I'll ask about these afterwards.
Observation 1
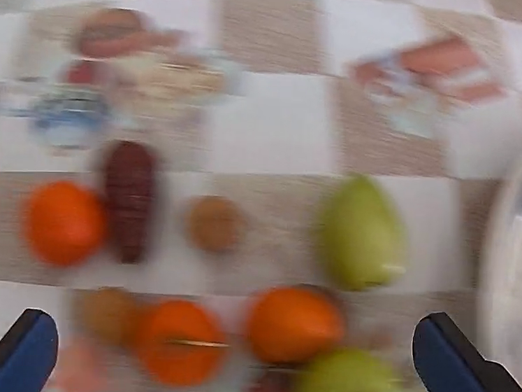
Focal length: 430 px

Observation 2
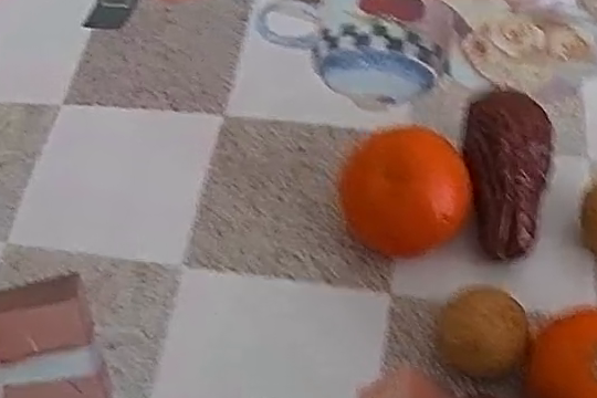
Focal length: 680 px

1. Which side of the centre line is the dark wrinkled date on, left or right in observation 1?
Left
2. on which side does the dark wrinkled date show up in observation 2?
Right
